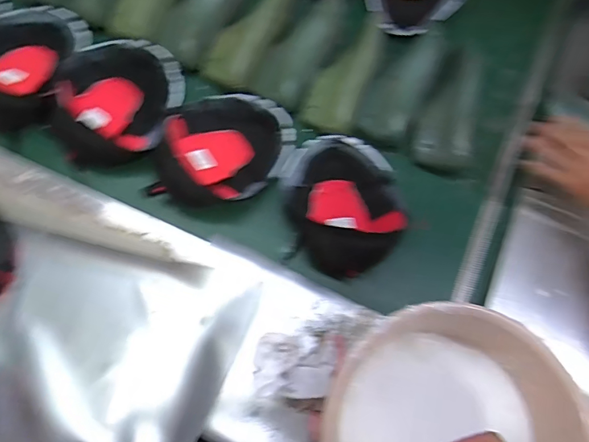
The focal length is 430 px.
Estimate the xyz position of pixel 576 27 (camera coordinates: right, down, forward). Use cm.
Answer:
(55.7, -38.2, 85.5)

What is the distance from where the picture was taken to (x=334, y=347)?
1.988 ft

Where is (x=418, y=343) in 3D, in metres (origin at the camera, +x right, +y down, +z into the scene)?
(0.175, 0.172, 0.606)

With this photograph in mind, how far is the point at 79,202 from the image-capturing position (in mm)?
669

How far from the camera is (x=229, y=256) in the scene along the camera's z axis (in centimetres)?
66.3

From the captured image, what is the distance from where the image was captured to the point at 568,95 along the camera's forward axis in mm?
754

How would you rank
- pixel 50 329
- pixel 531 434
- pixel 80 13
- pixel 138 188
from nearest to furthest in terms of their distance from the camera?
pixel 531 434 < pixel 50 329 < pixel 138 188 < pixel 80 13

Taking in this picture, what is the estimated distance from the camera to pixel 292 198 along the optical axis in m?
0.712

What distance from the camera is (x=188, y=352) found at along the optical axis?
0.592m

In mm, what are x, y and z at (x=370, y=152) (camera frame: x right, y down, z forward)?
(126, -114, 717)

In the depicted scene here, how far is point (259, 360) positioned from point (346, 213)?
0.855ft

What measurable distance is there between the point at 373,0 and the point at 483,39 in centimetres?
22.0

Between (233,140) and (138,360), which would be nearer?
(138,360)

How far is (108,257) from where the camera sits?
64.9cm

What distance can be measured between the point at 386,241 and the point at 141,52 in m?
0.545

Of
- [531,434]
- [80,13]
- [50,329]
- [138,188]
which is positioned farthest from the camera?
[80,13]

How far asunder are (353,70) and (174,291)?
46.1 centimetres

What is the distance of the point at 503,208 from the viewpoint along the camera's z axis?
72.4cm

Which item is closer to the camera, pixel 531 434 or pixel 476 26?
pixel 531 434

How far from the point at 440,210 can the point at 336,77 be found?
0.946 ft

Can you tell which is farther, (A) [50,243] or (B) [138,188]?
(B) [138,188]

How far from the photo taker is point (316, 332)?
0.622 m

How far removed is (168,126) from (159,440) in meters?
0.456
